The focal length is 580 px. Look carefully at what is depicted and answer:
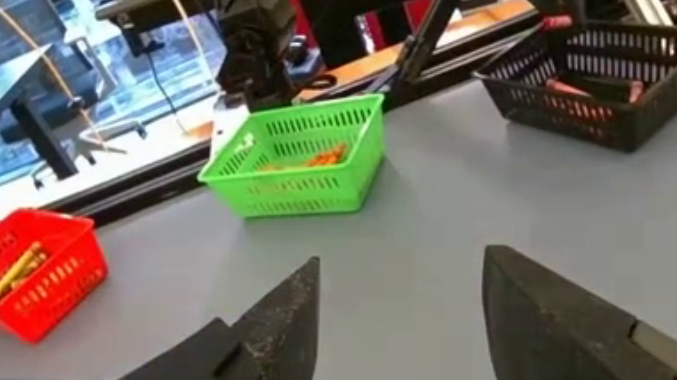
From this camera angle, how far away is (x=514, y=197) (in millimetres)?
436

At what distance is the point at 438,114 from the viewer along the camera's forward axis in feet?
1.887

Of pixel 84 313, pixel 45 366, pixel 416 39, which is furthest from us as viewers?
pixel 416 39

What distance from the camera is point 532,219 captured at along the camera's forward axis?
0.409 m

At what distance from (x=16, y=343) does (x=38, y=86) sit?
203.0 centimetres

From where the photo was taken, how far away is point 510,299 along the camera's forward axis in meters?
0.088

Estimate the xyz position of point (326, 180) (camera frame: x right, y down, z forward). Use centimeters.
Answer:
(-1.0, -0.8, 47.3)

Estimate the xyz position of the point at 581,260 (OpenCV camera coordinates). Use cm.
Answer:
(15.4, 4.4, 36.5)

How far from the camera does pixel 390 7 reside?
0.938 m

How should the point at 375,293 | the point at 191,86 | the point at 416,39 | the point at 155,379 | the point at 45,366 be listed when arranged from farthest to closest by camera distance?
1. the point at 191,86
2. the point at 416,39
3. the point at 45,366
4. the point at 375,293
5. the point at 155,379

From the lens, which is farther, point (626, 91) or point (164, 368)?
point (626, 91)

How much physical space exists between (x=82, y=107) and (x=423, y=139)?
2235 millimetres

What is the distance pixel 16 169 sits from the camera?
3.224 meters

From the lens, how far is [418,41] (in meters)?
0.592

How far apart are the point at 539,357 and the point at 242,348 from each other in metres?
0.040

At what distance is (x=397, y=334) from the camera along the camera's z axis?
0.368 metres

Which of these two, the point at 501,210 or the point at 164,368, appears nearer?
the point at 164,368

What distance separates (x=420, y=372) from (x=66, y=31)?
10.190ft

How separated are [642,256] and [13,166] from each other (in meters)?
3.510

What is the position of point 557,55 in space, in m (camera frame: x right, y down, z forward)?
(0.208, -0.128, 0.545)

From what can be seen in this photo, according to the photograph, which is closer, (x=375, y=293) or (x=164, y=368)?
(x=164, y=368)

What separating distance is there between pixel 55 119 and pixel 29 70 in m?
0.217

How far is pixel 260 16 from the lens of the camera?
543mm
